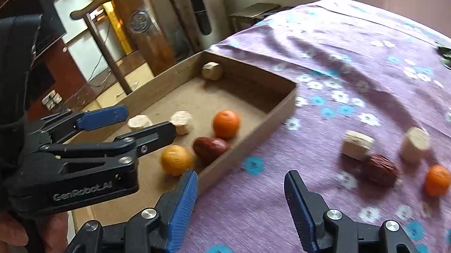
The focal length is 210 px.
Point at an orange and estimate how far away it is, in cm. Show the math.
Location: (227, 121)
Edges: (213, 120), (238, 127)
Size in the image = sqrt((238 - 213)**2 + (127 - 120)**2) = 26 px
Real size ~ 3.1 cm
Distance = focal length * real size / size in the image = 210 * 3.1 / 26 = 25.0 cm
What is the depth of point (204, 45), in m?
1.987
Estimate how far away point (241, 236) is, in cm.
16.9
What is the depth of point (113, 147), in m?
0.104
